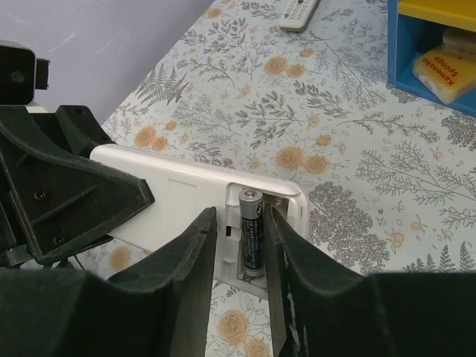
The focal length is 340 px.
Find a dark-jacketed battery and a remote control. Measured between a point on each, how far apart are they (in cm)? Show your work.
Dark-jacketed battery: at (252, 228), depth ≈ 14.3 cm
Remote control: at (175, 194), depth ≈ 16.3 cm
Difference across the image ≈ 3.9 cm
Depth difference = 16.3 − 14.3 = 2.0 cm
Distance = √(difference across the image² + depth difference²) = √(3.9² + 2.0²) = 4.4 cm
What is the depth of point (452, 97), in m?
0.41
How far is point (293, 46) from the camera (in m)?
0.57
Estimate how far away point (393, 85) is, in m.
0.47
